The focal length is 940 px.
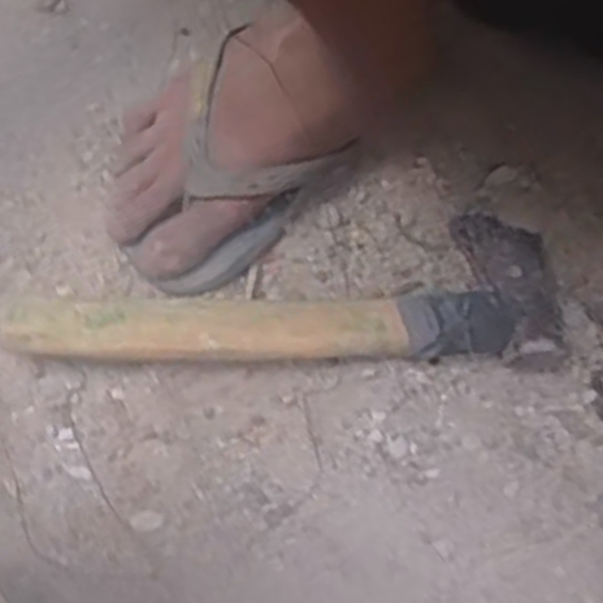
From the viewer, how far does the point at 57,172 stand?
0.561 metres

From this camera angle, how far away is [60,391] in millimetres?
521

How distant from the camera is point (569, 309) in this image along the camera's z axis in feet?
1.886

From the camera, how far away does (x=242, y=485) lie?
1.696 feet

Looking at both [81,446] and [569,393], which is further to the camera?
[569,393]

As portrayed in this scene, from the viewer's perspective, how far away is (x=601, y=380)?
22.47 inches

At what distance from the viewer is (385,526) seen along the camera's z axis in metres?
0.522

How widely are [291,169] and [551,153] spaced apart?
0.186m

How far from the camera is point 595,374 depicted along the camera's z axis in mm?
572

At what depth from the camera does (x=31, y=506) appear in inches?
19.87

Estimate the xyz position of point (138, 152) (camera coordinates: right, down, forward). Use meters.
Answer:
(-0.094, -0.085, 0.537)

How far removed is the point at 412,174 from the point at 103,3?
0.738 feet

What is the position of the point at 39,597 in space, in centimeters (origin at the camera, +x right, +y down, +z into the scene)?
(-14.0, 15.8, 48.5)

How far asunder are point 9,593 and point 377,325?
247mm

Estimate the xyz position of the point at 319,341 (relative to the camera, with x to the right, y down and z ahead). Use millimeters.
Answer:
(9, 22, 520)

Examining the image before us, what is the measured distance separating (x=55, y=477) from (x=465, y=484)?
0.230m

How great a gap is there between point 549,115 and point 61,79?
0.310 m

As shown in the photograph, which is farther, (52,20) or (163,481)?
(52,20)

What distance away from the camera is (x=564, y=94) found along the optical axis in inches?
24.78

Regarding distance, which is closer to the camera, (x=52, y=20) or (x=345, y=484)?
(x=345, y=484)

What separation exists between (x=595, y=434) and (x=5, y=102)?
405mm
